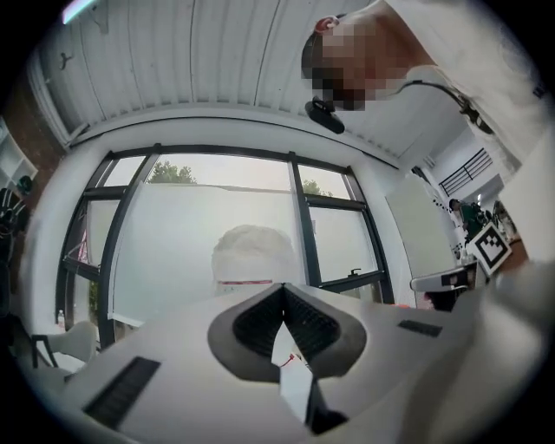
Which is nearest the camera out of the spot at pixel (349, 205) and the spot at pixel (304, 256)? spot at pixel (304, 256)
From this vantage point, how far off is the spot at pixel (197, 126) (centimetres)? No need to be exact. Digits only. 106
How far off is the spot at pixel (349, 205) from the spot at pixel (341, 188) (centimetres)? No need to be exact. Digits only. 32
Which is nearer to the camera, would you say: the spot at pixel (341, 188) or the spot at pixel (175, 202)? spot at pixel (175, 202)
What depth does the camera see the spot at pixel (390, 282) at (centimetres)? No need to be exact. Digits only. 104
Let me know the depth of the spot at pixel (247, 119). [centimetres] No need to be exact. Digits only. 116
Find the real distance, not the image one, between the spot at pixel (390, 282) and the spot at pixel (304, 256). [centimetres] No need to be exact. Digits only. 102
How far is the spot at pixel (247, 119) from the spot at pixel (175, 202) (centimetres)? No need to be exact. Digits only. 110
